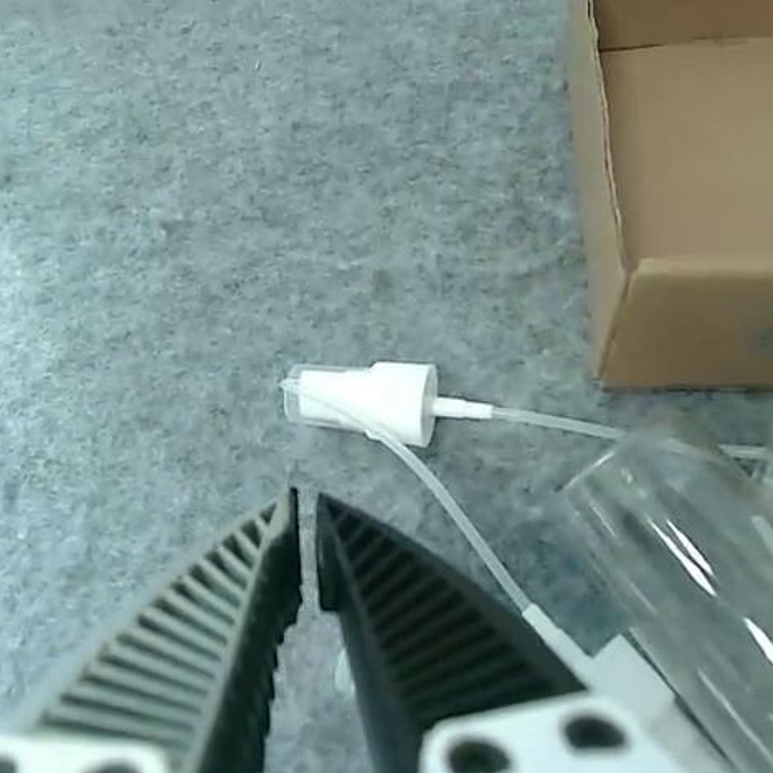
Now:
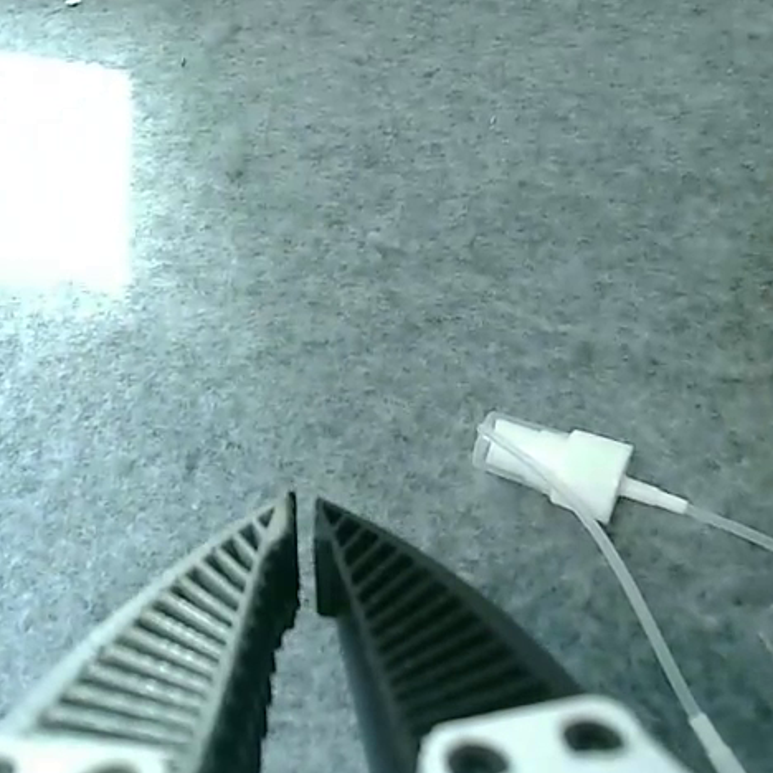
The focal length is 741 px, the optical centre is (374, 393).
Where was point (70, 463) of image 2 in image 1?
out of view
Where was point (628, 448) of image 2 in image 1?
[429, 368]
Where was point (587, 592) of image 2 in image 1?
[418, 517]
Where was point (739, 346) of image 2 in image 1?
[525, 240]
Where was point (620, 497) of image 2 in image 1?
[435, 418]
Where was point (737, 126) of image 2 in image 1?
[493, 23]
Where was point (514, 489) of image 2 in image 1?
[336, 435]
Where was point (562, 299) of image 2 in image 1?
[354, 234]
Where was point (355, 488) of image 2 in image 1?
[182, 473]
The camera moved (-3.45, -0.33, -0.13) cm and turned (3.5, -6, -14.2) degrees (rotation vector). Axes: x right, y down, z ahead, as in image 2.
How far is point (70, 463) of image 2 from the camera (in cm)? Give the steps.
In image 1: out of view, so can't triangulate
Depth by eye ≈ 24.4 cm
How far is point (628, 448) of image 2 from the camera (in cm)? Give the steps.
In image 1: (429, 368)
Lens distortion: small
Without the rotation = (429, 368) rotated by (-3.5, 6, 14.2) degrees = (506, 437)
Parallax in x = 506 - 628 = -122 px
Pixels from centre = 506 - 374 = 132 px
Depth = (focal length · move right - pixels from centre · move ahead) / parallax = (741 · (-3.45) - 132 · (-0.13)) / (-122) = (-2556.45 - (-17.16)) / (-122) = -2539.29 / (-122) = 20.8 cm
